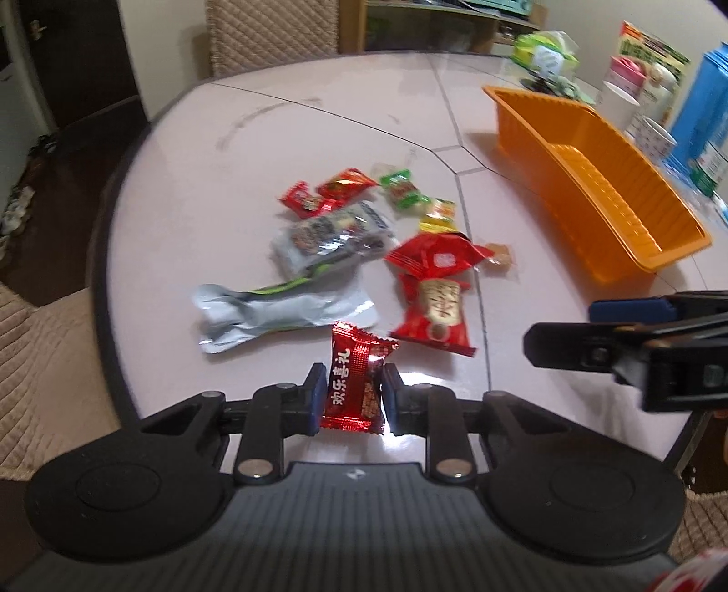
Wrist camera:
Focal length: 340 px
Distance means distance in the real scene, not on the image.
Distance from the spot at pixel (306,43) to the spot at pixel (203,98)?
75.2cm
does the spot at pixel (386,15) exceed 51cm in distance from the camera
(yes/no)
yes
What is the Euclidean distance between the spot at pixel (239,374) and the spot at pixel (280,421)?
13.5cm
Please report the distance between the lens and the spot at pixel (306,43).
92.9cm
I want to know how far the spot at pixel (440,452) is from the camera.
6.6cm
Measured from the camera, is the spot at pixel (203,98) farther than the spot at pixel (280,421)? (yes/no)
yes
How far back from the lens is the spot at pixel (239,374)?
20.2cm
